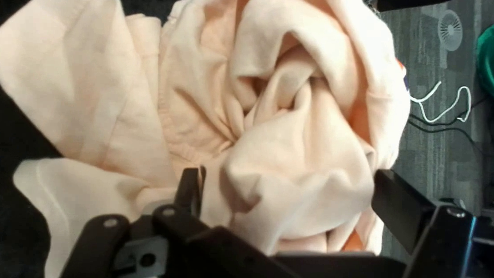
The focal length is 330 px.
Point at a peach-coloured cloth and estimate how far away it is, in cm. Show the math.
Position in the image: (253, 91)
Endpoints: (43, 133), (406, 91)
Size in the image = √((406 − 43)² + (133 − 91)²) = 365 px
True size ≈ 17.5 cm
Depth = focal length × true size ÷ size in the image = 330 × 17.5 ÷ 365 = 15.8 cm
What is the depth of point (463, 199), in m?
1.59
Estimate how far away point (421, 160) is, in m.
1.43
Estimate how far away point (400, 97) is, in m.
0.16
